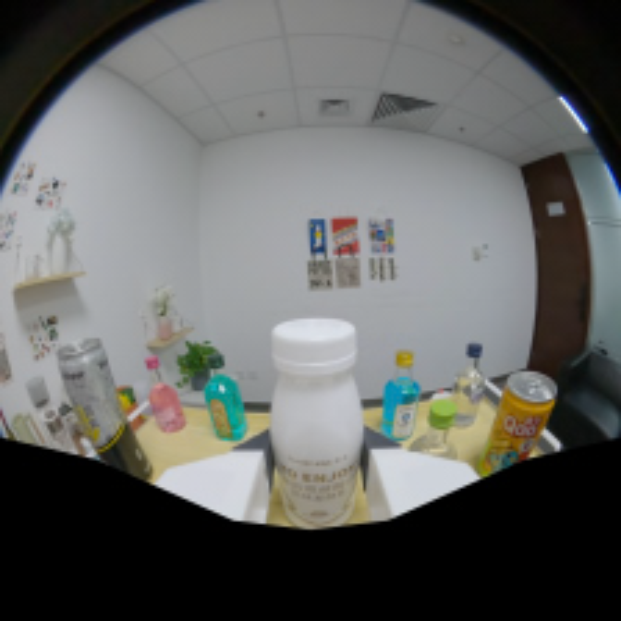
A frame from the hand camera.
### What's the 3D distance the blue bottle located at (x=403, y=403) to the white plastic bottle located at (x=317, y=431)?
16 centimeters

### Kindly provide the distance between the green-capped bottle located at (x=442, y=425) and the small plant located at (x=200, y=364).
139 centimeters

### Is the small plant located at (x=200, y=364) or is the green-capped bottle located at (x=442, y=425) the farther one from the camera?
The small plant

